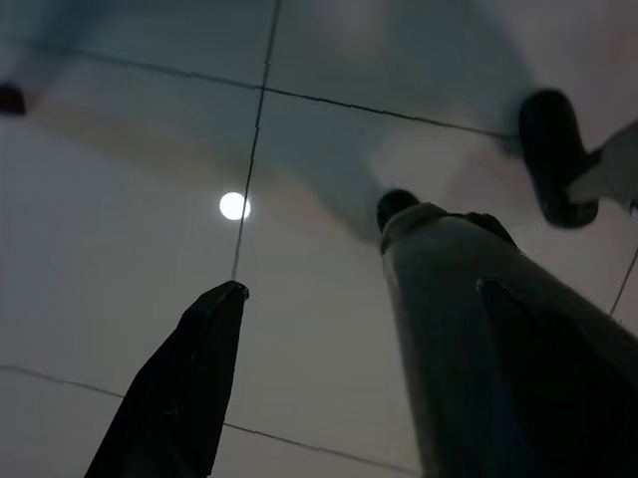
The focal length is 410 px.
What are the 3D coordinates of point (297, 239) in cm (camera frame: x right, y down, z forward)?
(-3.9, 0.1, 60.7)

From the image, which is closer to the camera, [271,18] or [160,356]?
[160,356]

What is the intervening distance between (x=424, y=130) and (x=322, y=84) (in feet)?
0.500

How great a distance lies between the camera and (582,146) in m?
0.490

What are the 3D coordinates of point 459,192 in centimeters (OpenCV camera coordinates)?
(18.9, -6.4, 56.8)

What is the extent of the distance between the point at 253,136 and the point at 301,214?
0.129 m

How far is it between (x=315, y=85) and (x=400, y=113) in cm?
12.1

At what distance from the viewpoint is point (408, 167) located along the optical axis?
0.568 meters

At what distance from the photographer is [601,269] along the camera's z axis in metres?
0.575

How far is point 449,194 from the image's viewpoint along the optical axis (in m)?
0.568

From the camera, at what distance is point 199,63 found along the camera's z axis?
1.818 ft

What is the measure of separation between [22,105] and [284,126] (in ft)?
1.291

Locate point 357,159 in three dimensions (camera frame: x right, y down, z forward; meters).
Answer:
(0.047, -0.111, 0.571)

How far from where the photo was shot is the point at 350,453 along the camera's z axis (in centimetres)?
70.1

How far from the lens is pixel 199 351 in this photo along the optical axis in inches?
3.08

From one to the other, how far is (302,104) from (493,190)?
29.1 cm

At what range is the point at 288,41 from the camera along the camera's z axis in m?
0.538

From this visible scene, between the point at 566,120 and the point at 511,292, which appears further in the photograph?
the point at 566,120

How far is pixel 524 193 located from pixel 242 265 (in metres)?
0.422

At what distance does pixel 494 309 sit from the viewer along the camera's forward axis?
0.104m

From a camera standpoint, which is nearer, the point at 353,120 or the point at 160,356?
the point at 160,356
